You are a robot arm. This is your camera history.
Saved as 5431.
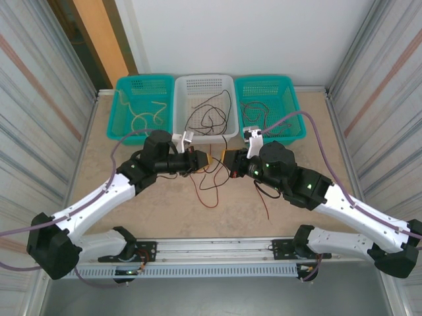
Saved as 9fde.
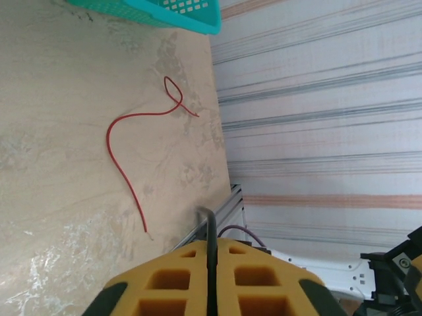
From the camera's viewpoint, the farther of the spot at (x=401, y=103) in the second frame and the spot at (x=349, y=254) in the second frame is the spot at (x=349, y=254) in the second frame.
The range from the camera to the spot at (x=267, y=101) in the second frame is 68.4 centimetres.
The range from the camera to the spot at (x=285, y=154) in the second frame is 69.6 centimetres.
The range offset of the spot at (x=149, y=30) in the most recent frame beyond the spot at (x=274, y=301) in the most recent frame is 37.5 centimetres.
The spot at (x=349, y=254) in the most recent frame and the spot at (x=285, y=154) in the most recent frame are 31.9 centimetres apart.
